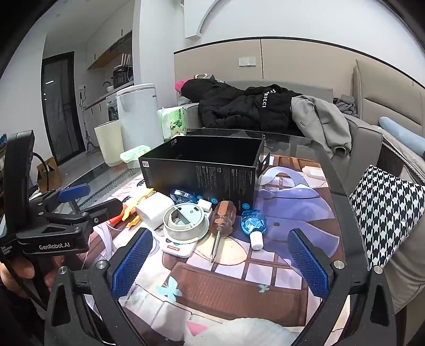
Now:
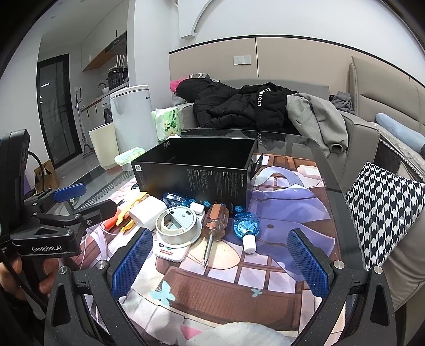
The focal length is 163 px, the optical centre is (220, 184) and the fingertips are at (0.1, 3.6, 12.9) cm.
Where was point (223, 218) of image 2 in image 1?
[230, 214]
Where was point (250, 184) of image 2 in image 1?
[256, 182]
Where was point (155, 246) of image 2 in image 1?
[162, 242]
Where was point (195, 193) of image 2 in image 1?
[203, 189]
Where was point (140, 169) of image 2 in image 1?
[147, 165]
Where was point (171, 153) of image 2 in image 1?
[178, 151]
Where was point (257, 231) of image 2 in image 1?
[264, 229]
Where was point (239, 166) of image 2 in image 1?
[247, 163]
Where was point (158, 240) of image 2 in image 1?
[165, 236]
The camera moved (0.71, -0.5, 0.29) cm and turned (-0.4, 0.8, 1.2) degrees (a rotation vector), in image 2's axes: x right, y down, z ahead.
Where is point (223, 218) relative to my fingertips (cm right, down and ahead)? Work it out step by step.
In image 1: (230, 214)
Lens distortion: small
With the camera's turn undone = (230, 214) rotated by (0.4, -0.8, -1.2) degrees = (228, 213)
Disparity in x = 228 - 223 = 5 px, too small to triangulate
Depth ≈ 19.2 cm
Right of the camera = (x - centre x) × depth / focal length = (223 - 220) × 19.2 / 163 = 0.4 cm
Down from the camera = (y - centre y) × depth / focal length = (218 - 184) × 19.2 / 163 = 4.0 cm
Offset = (right, down, depth) - fingertips = (0.4, 4.0, 19.2) - (0.1, 3.6, 12.9) = (0.3, 0.4, 6.3) cm
Between the fingers? no
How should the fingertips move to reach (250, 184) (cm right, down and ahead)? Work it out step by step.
In image 1: (256, 182)
Lens distortion: small
With the camera's turn undone = (256, 182) rotated by (0.4, -0.8, -1.2) degrees = (254, 180)
Disparity in x = 254 - 250 = 4 px, too small to triangulate
Depth ≈ 21.2 cm
Right of the camera = (x - centre x) × depth / focal length = (250 - 220) × 21.2 / 163 = 3.9 cm
Down from the camera = (y - centre y) × depth / focal length = (184 - 184) × 21.2 / 163 = 0.0 cm
Offset = (right, down, depth) - fingertips = (3.9, 0.0, 21.2) - (0.1, 3.6, 12.9) = (3.8, -3.6, 8.3) cm
Between the fingers? no
